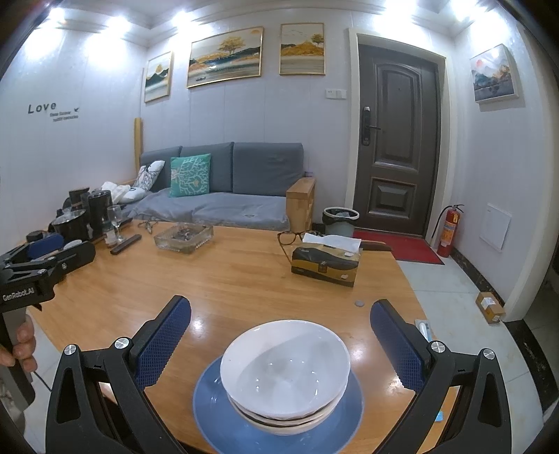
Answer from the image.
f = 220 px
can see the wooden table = yep
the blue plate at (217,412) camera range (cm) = 19.2
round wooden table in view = nope
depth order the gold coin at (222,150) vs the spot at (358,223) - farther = gold coin not found
